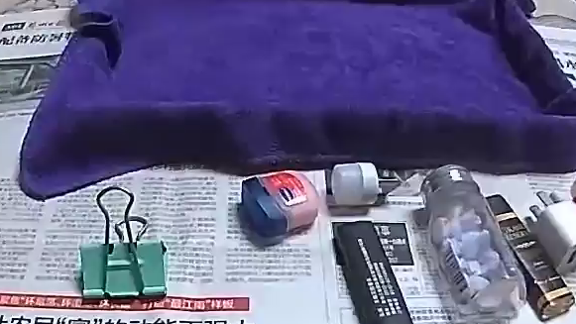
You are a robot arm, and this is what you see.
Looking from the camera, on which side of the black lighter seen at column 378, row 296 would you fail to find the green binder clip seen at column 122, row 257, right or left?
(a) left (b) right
b
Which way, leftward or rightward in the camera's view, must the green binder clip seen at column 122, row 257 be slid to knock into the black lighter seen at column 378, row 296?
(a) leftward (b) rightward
b
